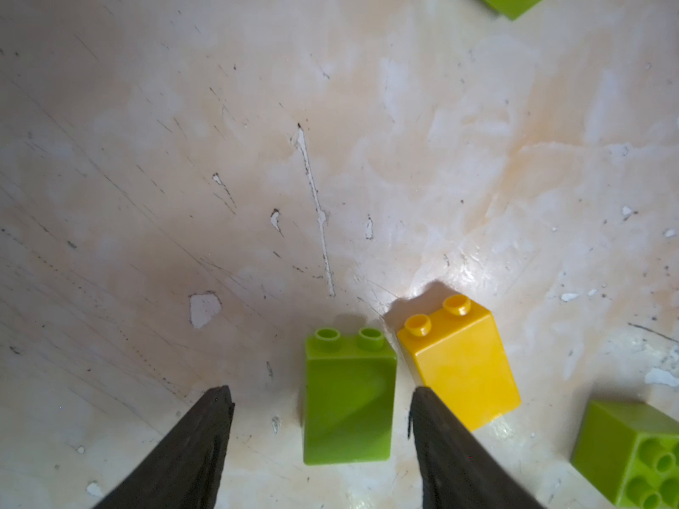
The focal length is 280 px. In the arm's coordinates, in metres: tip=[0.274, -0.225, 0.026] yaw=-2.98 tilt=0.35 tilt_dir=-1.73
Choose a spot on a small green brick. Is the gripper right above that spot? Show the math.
Small green brick: pixel (349, 404)
Going straight down, the gripper lands at: (314, 400)
Error right in the image ≈ 0.012 m
Error up in the image ≈ -0.003 m
Image right, in the arm's axes = (cos(yaw), sin(yaw)) = (cos(-2.98), sin(-2.98)) = (-0.987, -0.161)
Image up, in the arm's axes = (-sin(yaw), cos(yaw)) = (0.161, -0.987)
Move = error right * image right + error up * image up = 0.012 * (-0.987, -0.161) + (-0.003) * (0.161, -0.987) = (-0.012, 0.001) m
Goal = tip + move = (0.274, -0.225) + (-0.012, 0.001) = (0.262, -0.224) m
Distance to move = sqrt((-0.012)^2 + 0.001^2) = 0.012 m
Lined up (within 0.02 m)? 0.012 < 0.02, so yes
